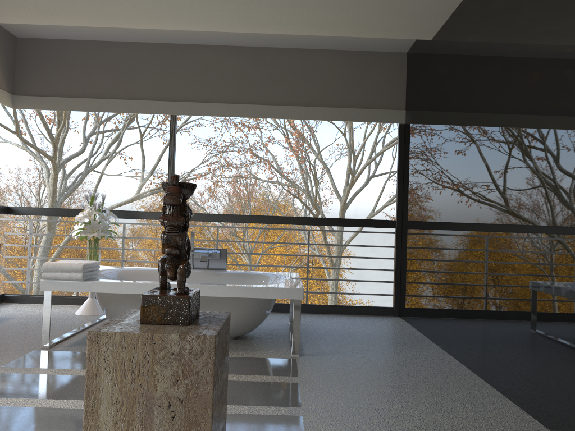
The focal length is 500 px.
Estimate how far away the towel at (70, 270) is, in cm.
381.3
